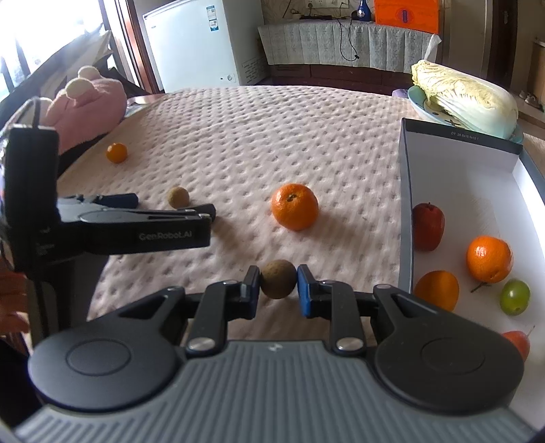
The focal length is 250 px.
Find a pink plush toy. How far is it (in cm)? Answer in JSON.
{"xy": [89, 102], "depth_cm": 37.5}
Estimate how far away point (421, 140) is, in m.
0.243
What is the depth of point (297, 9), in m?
1.583
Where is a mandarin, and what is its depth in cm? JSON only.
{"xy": [489, 259], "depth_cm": 12.1}
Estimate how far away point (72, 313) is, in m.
0.109
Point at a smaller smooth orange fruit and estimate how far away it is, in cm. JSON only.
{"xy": [117, 152], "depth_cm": 33.2}
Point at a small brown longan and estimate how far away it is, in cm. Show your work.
Location: (278, 278)
Opposite edges: (278, 259), (279, 299)
Apparent span = √((279 − 278)² + (299 − 259)²) = 40 px
Physical span ≈ 2.2 cm
Distance from the camera = focal length × physical span ÷ apparent span = 250 × 2.2 ÷ 40 = 13.8 cm
